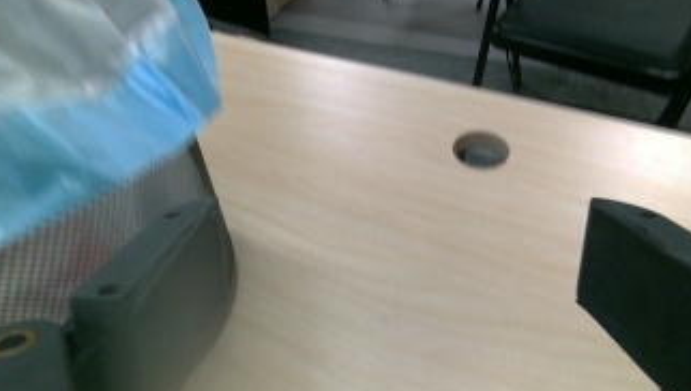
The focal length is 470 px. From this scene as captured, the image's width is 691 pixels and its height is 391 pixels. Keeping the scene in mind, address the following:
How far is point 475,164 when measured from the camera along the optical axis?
41.0cm

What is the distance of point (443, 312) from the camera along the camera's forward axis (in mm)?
318

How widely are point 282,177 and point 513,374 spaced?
9.64 inches

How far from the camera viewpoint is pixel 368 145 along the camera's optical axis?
43.7 centimetres

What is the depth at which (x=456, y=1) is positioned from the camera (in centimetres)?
197.6

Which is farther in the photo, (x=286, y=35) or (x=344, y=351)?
(x=286, y=35)

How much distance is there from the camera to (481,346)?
11.80 inches

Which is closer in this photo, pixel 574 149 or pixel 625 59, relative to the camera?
pixel 574 149

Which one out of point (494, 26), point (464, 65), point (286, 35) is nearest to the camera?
point (494, 26)

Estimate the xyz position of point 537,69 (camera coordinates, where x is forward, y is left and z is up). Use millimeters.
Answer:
(1532, -642, 419)

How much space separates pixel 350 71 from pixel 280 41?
149.4cm

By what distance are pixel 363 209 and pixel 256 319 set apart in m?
0.121

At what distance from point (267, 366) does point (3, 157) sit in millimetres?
235

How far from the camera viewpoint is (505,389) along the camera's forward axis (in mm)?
281

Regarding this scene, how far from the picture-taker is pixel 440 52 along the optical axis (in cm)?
173.4

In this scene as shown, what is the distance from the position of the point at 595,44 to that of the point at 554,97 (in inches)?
20.88

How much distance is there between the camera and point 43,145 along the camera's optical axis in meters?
0.105

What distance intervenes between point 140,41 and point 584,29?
1037 millimetres

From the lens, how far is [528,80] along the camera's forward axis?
1499 millimetres

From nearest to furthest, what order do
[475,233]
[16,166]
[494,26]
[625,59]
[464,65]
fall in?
[16,166] < [475,233] < [625,59] < [494,26] < [464,65]

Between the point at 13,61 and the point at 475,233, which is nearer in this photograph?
the point at 13,61

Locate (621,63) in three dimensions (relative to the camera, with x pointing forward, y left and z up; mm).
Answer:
(901, -547, 262)

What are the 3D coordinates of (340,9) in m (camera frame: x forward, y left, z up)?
(2.038, 0.022, 0.814)
